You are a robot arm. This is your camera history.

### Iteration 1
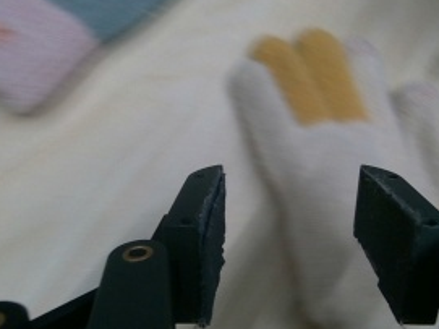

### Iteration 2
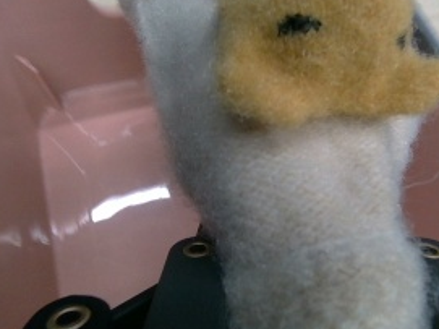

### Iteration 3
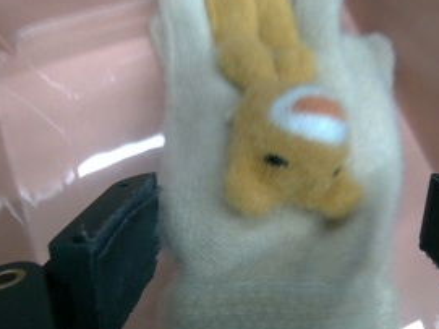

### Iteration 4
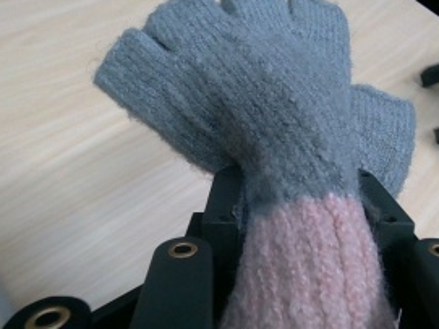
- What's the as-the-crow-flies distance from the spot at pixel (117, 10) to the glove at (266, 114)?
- approx. 13.1 inches
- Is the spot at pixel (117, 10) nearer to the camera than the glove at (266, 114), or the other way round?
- the glove at (266, 114)
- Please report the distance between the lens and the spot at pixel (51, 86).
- approx. 12.1 inches
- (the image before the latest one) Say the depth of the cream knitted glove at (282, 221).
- approx. 4.4 inches
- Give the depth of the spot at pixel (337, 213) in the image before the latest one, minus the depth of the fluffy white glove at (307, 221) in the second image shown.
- 1.6 inches
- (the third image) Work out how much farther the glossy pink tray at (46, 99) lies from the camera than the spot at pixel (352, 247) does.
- approx. 2.9 inches
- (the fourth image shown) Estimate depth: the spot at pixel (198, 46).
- approx. 4.5 inches
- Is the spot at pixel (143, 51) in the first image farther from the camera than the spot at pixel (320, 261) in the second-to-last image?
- yes
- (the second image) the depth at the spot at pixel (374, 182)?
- approx. 2.6 inches
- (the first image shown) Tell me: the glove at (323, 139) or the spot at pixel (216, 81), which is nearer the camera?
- the glove at (323, 139)
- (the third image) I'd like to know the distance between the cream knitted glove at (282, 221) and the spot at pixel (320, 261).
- approx. 0.9 inches
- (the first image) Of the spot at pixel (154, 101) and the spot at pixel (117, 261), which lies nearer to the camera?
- the spot at pixel (117, 261)
